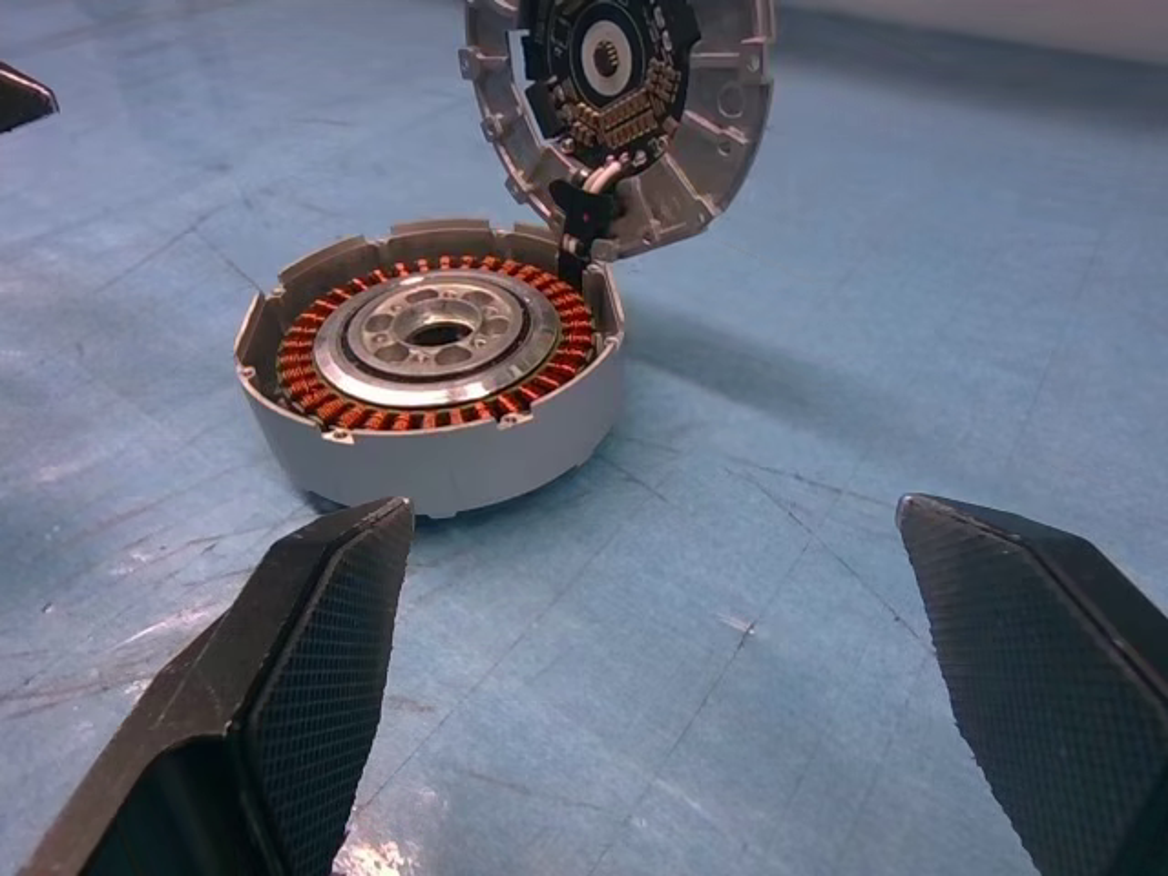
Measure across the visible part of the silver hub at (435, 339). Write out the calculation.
Physical span ≈ 6.2 cm
Opposite edges: (314, 347), (558, 331)
Apparent span = √((558 − 314)² + (347 − 331)²) = 245 px
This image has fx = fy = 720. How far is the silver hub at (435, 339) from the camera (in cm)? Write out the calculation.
Distance = focal length × physical span ÷ apparent span = 720 × 6.2 ÷ 245 = 18.2 cm
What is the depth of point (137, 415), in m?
0.21
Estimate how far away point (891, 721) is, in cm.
14.0
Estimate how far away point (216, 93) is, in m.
0.41
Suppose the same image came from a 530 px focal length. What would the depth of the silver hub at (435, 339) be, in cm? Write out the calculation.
Distance = focal length × physical span ÷ apparent span = 530 × 6.2 ÷ 245 = 13.4 cm
